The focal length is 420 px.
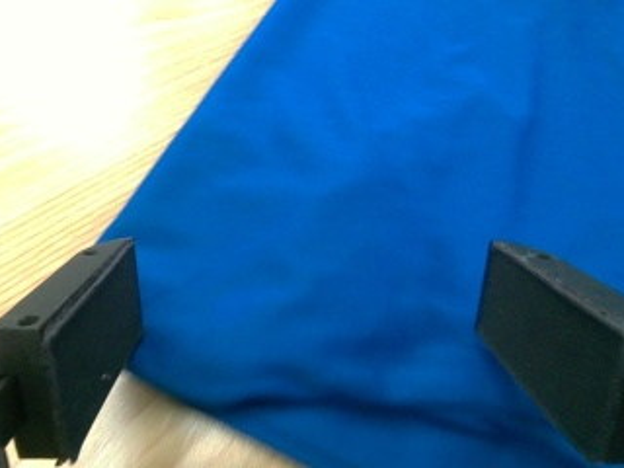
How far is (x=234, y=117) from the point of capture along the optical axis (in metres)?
0.14

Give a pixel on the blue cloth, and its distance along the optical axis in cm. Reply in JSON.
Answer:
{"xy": [406, 195], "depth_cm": 13.6}

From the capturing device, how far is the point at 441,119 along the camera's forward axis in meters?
0.15

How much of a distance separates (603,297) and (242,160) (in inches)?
3.94

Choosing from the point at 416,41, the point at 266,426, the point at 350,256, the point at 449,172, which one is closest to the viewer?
the point at 266,426

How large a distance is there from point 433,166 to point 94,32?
14.8 cm

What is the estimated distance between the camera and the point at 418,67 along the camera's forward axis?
16.8 cm

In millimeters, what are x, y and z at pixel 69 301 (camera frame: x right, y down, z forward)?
(-39, 11, 64)

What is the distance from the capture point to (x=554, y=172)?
0.478ft

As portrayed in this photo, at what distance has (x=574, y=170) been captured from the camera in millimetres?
147

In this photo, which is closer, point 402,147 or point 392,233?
point 392,233

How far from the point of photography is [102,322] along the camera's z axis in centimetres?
7.2

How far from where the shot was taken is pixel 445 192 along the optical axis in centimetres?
13.8

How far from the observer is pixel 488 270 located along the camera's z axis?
92 mm

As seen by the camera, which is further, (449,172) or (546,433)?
(449,172)

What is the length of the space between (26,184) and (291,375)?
10.4cm

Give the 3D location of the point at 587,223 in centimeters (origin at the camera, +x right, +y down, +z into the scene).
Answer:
(8.4, -0.3, 13.7)
